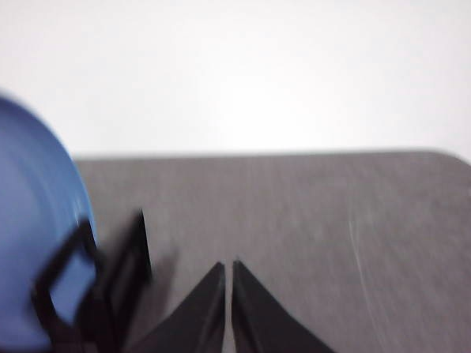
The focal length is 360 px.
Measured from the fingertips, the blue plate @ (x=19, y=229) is 10.2 inches away.
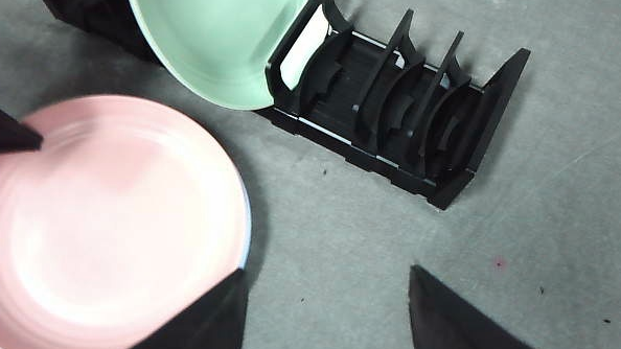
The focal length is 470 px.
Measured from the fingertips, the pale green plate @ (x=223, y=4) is 12.3 inches away.
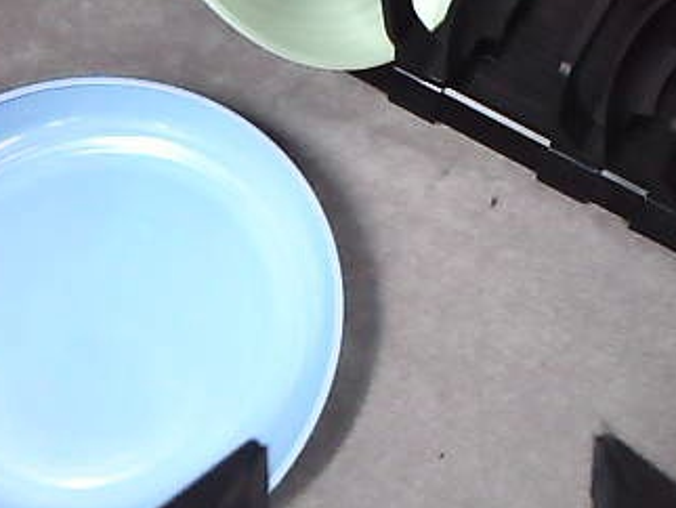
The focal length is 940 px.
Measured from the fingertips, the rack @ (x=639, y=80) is 12.0 inches away.
